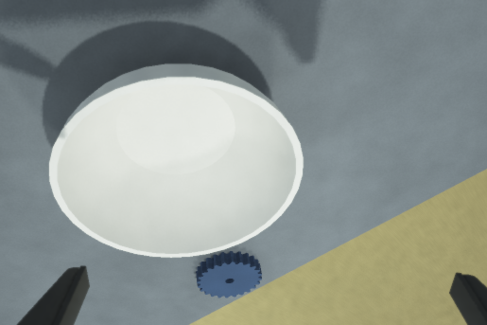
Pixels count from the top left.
1. how much further does the gripper need to advance to be level with the bowl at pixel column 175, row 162
Give it in m.
0.114
2. How far is the gear beyond where the jaws currently end, along the gripper axis in m?
0.145
3. how do i move the hand so it points straight at pixel column 241, row 108, left/right and up/down
Give it in m. Positive means left and down.
+0.007, -0.014
4. Tell the distance of the fingers tips to pixel column 11, row 218. Give it in m.
0.185
5. From where this photo was taken, how far away is pixel column 241, row 108 in m?
0.212
6. From the wrist camera, does the gear show up left or right of the gripper?
left
7. Figure out whether the bowl lies left or right of the hand.
left
